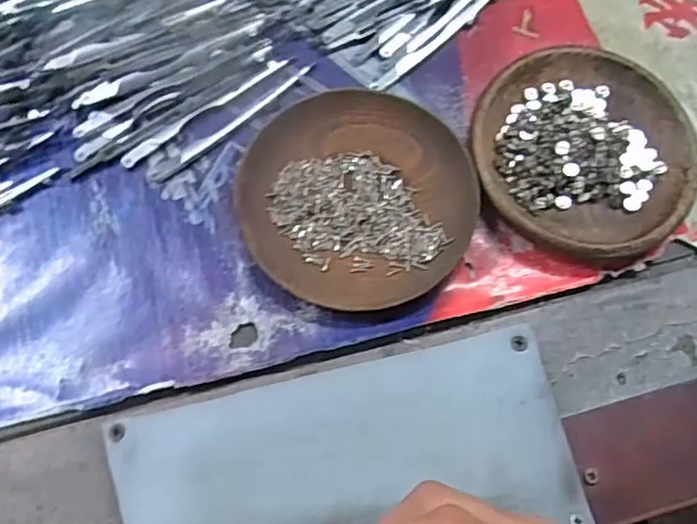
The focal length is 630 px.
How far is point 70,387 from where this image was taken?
295mm

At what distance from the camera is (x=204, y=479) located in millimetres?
282

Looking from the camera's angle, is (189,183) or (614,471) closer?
(614,471)

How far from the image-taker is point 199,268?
12.47 inches

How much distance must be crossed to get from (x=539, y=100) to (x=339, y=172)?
11.3cm

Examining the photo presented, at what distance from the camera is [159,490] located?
279mm

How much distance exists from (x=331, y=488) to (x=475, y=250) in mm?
134

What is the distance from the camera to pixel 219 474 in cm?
28.3

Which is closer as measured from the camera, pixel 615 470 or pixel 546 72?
pixel 615 470

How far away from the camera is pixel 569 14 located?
0.367 m

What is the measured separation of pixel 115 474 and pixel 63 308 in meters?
0.085

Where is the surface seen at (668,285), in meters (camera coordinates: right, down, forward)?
(0.160, 0.012, 0.321)

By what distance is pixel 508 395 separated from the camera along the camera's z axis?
11.57 inches

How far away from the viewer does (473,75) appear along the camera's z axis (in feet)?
1.153

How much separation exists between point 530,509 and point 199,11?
0.298m

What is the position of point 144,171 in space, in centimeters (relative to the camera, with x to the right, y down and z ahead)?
(-10.8, -4.8, 33.1)

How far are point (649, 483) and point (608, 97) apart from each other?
193 mm

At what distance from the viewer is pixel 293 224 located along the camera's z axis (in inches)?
12.43

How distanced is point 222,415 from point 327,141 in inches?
5.83

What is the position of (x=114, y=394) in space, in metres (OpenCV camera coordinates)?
(-0.109, 0.061, 0.292)
